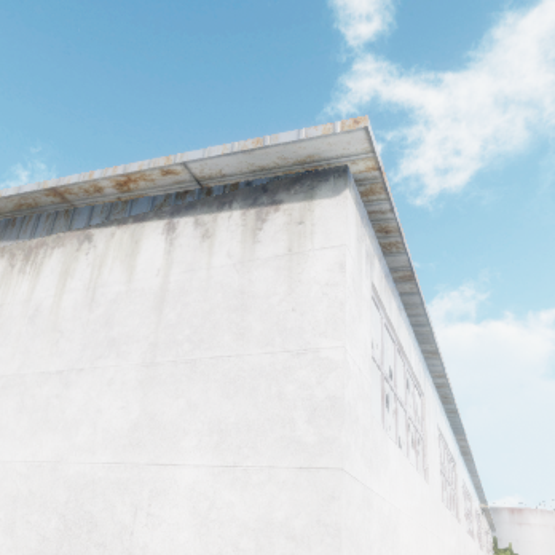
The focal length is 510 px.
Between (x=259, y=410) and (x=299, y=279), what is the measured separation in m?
1.74

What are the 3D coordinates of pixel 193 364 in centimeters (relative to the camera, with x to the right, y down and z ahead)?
(-110, 113, 649)

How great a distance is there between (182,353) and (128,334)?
1064 millimetres

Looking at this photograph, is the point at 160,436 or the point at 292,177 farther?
the point at 292,177

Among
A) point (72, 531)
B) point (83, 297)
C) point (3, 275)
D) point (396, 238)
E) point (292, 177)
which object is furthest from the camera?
point (3, 275)

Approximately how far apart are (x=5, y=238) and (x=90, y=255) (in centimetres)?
253

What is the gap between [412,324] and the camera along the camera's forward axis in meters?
11.2

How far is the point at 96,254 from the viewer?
834 centimetres

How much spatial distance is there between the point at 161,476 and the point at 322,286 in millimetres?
3023

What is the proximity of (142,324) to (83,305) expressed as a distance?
1.34m

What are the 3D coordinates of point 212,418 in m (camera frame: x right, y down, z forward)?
(-0.79, 1.71, 5.98)

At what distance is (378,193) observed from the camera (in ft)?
25.0

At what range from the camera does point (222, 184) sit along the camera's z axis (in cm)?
797

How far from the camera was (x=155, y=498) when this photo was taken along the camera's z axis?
572 cm

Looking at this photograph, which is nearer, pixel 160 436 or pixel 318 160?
pixel 160 436

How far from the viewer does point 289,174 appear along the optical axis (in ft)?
24.7

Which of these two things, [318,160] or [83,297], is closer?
[318,160]

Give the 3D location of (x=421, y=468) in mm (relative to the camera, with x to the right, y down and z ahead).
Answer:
(3197, 4262, 11274)

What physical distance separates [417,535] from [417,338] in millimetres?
4358

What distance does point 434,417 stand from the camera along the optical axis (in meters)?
13.6

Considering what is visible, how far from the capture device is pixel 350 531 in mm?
5119

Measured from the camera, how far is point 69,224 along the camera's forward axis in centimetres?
906

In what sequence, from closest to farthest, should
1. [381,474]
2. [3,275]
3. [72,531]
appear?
1. [72,531]
2. [381,474]
3. [3,275]
